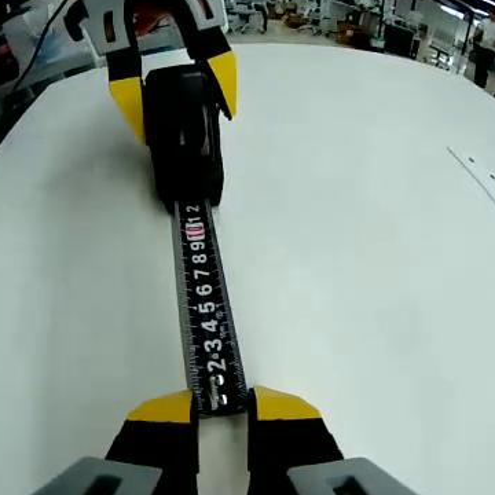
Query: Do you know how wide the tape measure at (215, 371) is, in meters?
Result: 0.024
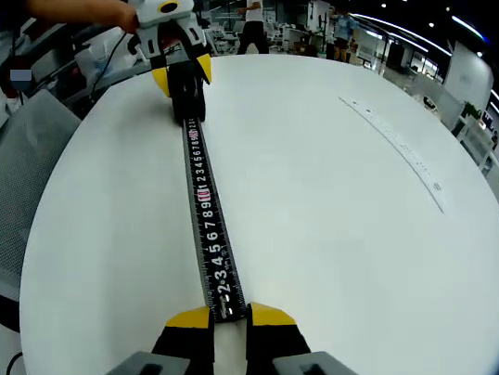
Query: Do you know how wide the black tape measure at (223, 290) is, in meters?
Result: 0.024
